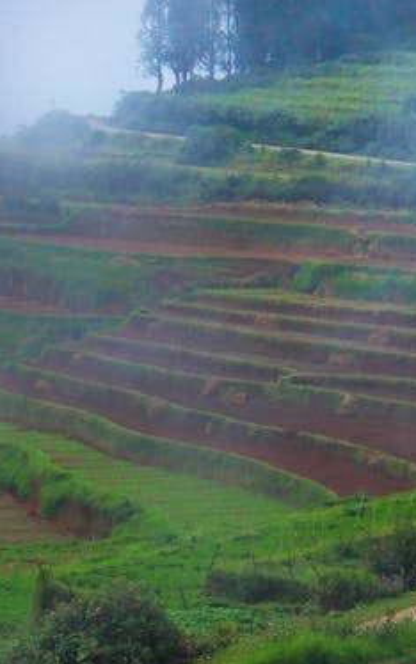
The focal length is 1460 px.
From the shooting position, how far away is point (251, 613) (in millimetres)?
18788

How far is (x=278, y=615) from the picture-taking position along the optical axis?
1799 centimetres

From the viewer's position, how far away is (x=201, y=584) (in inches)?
918

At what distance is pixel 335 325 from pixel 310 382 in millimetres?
5220

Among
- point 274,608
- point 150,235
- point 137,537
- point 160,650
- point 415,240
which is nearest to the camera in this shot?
point 160,650

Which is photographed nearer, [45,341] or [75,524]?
[75,524]

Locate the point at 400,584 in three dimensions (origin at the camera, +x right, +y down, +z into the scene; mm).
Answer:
(2451, 3218, 18896)

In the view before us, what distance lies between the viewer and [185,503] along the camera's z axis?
35315mm

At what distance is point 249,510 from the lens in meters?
34.5

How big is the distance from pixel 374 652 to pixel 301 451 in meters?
24.2

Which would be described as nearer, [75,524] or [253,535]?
[253,535]

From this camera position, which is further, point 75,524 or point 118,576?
point 75,524

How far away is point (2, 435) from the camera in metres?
44.7

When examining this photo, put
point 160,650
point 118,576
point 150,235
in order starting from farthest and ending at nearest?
point 150,235 > point 118,576 > point 160,650

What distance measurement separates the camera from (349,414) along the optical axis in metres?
40.9

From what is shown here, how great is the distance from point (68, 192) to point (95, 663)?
59.6 m

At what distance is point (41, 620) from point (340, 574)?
3.95 m

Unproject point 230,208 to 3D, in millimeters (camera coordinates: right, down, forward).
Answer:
(977, -5434, 64055)

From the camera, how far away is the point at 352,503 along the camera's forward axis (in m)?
32.3

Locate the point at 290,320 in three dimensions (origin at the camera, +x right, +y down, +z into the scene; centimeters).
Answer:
(279, -40, 4949)

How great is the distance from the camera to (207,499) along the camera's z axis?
35.7 meters

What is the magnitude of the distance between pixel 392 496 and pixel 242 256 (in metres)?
27.1

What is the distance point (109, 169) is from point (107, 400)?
27718 mm
